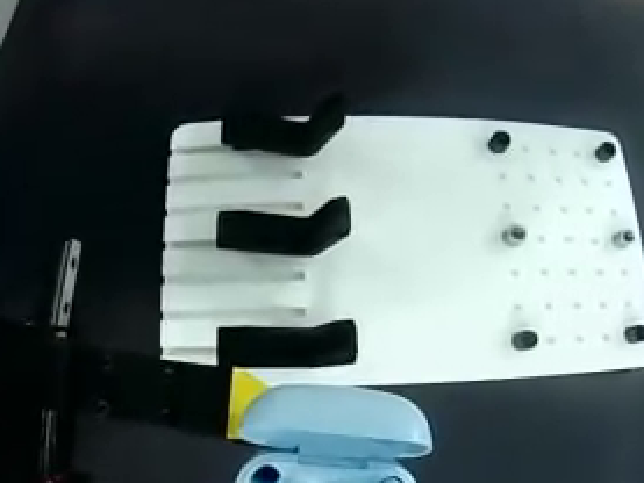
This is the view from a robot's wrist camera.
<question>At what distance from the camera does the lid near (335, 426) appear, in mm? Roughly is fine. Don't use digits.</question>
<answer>one hundred thirteen millimetres</answer>
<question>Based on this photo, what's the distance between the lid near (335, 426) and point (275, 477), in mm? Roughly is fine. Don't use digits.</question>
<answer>twenty-three millimetres</answer>
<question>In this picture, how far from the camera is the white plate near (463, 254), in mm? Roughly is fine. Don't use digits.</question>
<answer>two hundred seventy-one millimetres</answer>
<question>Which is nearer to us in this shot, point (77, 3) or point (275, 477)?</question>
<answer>point (275, 477)</answer>
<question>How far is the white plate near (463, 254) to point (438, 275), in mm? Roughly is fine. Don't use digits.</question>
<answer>twenty millimetres</answer>
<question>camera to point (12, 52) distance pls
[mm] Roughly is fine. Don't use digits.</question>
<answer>three hundred twenty-eight millimetres</answer>
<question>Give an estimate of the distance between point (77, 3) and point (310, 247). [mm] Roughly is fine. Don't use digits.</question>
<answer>two hundred ninety-nine millimetres</answer>
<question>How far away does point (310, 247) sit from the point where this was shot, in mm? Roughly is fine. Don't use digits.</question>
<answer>two hundred fifty-two millimetres</answer>
